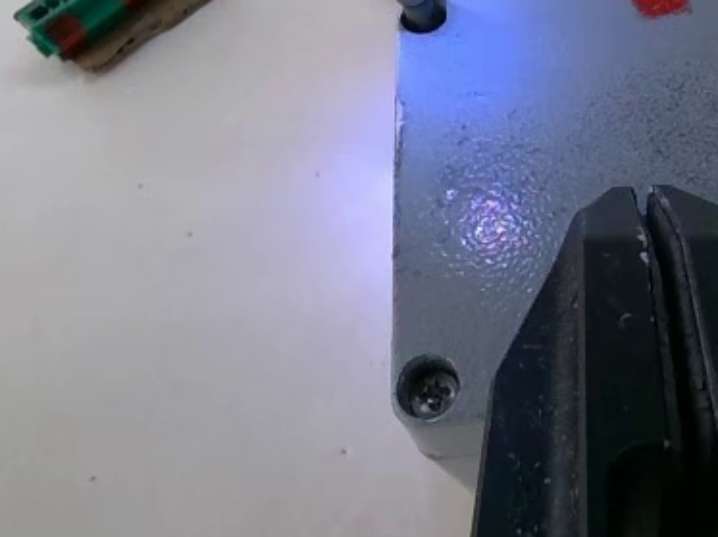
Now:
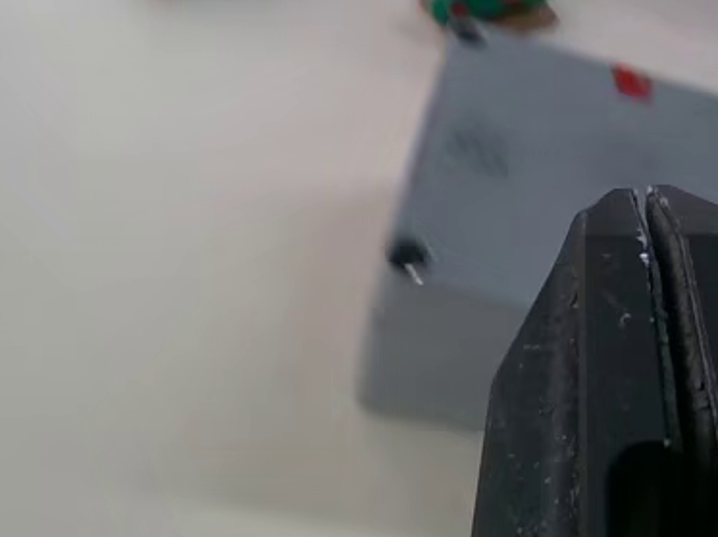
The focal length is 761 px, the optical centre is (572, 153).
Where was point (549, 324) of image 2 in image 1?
on the gripper
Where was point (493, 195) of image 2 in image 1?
[516, 252]
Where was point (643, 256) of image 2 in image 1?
on the gripper
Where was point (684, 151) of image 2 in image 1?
out of view
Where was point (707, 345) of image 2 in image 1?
on the gripper
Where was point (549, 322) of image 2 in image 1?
on the gripper
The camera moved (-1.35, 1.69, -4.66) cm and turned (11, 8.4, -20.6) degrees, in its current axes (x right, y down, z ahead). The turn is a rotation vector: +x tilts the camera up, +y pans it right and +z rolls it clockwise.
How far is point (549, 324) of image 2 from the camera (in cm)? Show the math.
In image 1: it moves with the camera, so can't triangulate
Depth ≈ 6.8 cm
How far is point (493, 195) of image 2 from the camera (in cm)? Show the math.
In image 1: (516, 252)
Lens distortion: small
With the camera's turn undone = (516, 252) rotated by (-11, -8.4, 20.6) degrees = (338, 359)
Disparity in y = 359 - 195 = 164 px
Pixels from centre = 359 - 153 = 206 px
Depth = (focal length · move down - pixels from centre · move ahead) / disparity = (761 · 1.69 - 206 · (-4.66)) / 164 = (1286.09 - (-959.96)) / 164 = 2246.05 / 164 = 13.7 cm
